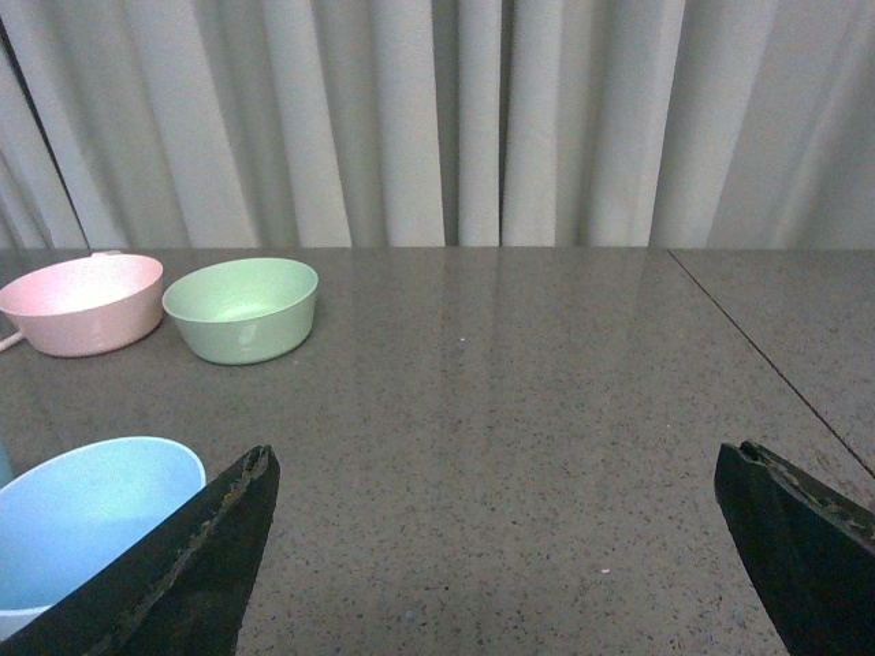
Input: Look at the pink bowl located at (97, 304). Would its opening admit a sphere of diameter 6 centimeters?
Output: yes
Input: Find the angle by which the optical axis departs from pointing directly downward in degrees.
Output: 61
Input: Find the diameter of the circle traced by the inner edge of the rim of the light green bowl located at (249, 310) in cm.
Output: 11
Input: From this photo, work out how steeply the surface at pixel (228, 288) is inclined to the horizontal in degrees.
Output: 73
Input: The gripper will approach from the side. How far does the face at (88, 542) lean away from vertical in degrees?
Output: 14
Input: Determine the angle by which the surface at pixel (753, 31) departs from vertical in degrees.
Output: 5
